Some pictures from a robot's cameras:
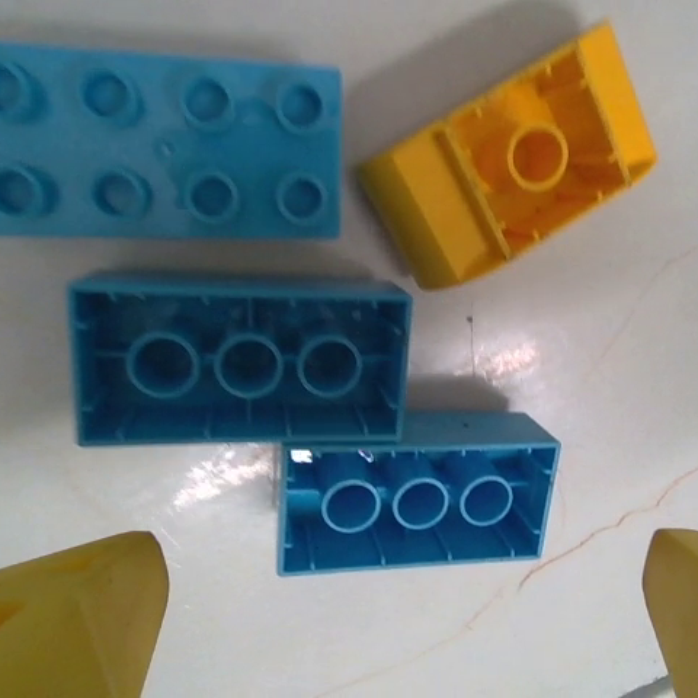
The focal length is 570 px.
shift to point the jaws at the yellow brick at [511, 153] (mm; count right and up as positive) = (+21, +58)
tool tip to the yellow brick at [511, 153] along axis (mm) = 50
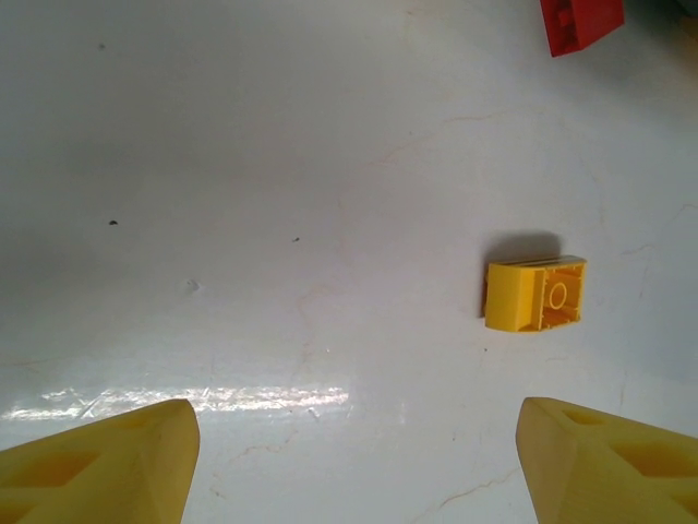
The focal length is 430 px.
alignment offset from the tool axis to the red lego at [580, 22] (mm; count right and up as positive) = (+103, +86)
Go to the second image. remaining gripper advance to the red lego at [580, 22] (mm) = 154
